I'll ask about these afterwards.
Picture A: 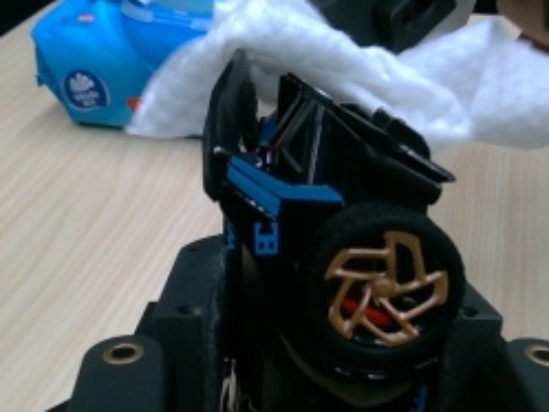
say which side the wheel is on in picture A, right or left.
Right

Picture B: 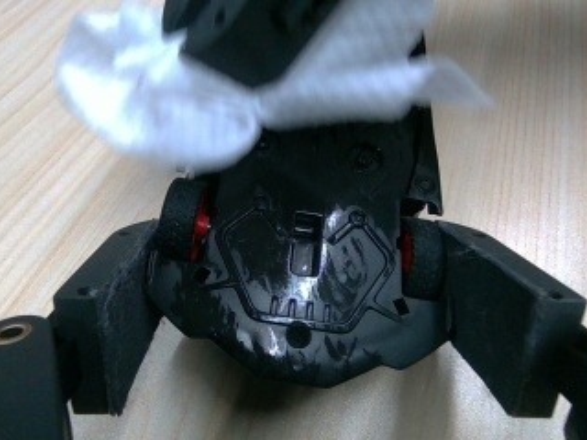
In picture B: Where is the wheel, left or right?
Left

